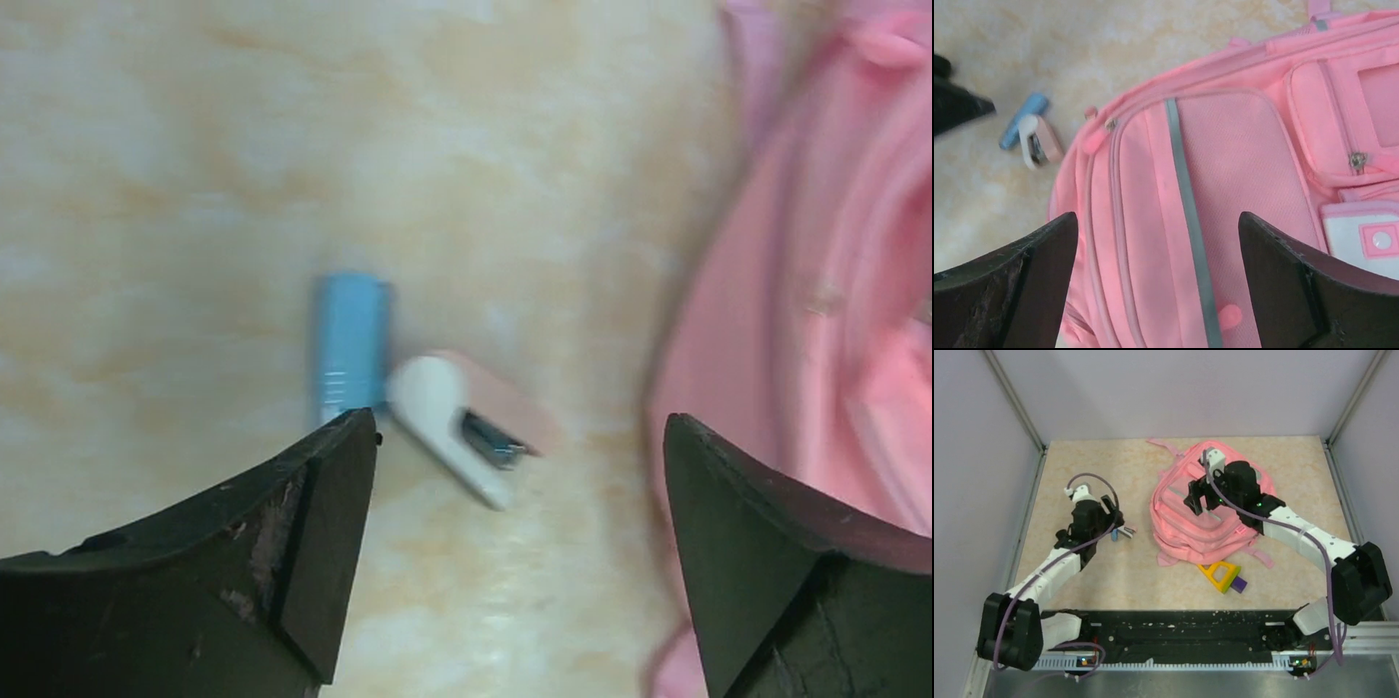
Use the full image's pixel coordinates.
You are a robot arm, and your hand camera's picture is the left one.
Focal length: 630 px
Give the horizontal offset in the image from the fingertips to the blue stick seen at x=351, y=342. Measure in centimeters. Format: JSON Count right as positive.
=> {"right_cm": -5.9}
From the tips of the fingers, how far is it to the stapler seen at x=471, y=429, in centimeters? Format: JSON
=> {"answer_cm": 8.2}
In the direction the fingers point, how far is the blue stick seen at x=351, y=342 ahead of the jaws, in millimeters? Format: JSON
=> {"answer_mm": 65}
